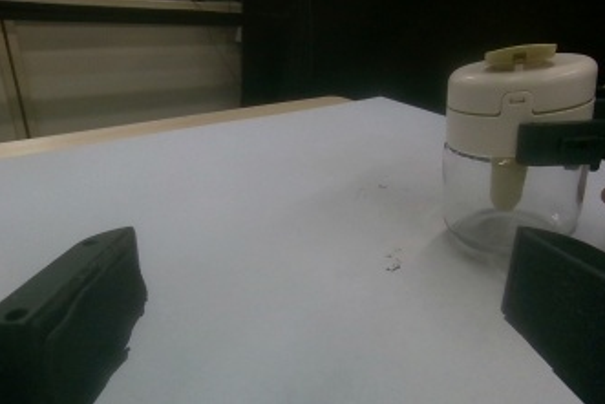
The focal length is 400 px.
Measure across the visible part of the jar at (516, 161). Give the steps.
True span ≈ 12.6 cm
Opposite edges: (509, 252), (525, 46)
Span in the image = √((525 - 509)² + (252 - 46)²) = 207 px
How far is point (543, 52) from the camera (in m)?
0.220
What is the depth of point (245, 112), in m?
0.619
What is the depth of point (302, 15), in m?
1.247
